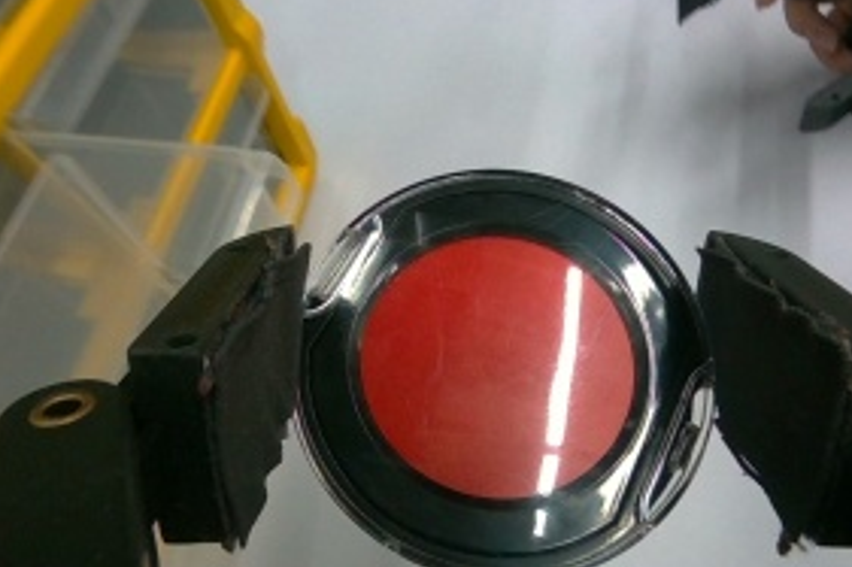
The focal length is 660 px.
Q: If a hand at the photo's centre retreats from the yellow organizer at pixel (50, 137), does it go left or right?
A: Right
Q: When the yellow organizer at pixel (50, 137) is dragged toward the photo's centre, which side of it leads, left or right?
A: Right
